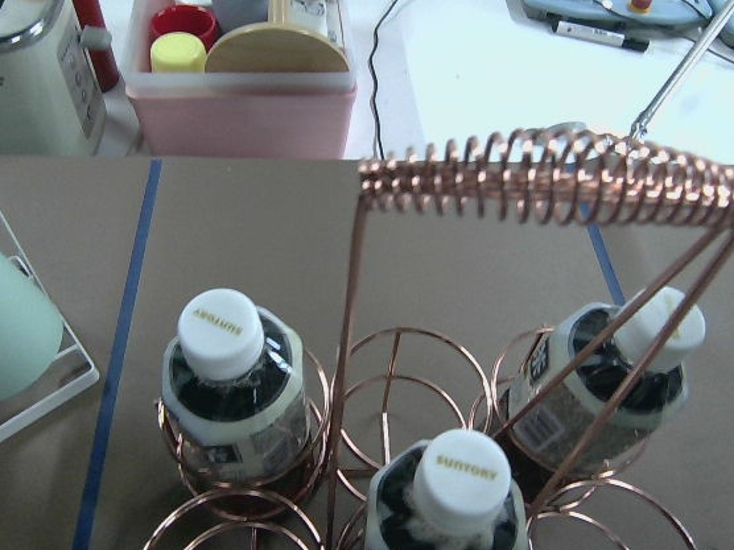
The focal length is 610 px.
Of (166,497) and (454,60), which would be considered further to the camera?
(454,60)

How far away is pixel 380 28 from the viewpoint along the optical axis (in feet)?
2.944

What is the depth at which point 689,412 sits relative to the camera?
1.511 ft

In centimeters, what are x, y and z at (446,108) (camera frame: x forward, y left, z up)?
(80.6, -10.4, 21.7)

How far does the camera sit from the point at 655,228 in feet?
1.862

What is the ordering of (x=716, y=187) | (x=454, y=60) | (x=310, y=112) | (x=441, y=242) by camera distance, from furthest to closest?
(x=454, y=60) > (x=310, y=112) > (x=441, y=242) > (x=716, y=187)

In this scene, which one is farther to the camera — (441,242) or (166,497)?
(441,242)

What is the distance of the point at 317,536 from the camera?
1.248ft

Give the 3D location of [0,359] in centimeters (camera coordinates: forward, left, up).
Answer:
(32.4, 19.5, -4.5)

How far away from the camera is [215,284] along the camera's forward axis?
491mm

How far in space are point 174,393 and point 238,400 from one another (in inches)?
1.14

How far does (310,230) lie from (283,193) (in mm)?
49

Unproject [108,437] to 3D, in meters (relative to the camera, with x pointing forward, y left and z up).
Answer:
(0.409, 0.174, -0.109)

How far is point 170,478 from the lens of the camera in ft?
1.304

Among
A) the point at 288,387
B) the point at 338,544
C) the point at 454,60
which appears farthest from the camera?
the point at 454,60

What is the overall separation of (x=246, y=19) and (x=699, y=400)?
0.608 m

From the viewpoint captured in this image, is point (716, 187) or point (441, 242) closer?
point (716, 187)

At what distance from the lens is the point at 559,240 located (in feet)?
1.802

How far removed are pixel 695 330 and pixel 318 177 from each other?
380 millimetres

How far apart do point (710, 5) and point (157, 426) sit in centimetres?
100.9

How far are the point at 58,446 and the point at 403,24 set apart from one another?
2.438 feet

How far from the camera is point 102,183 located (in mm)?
540

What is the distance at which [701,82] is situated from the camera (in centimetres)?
88.9
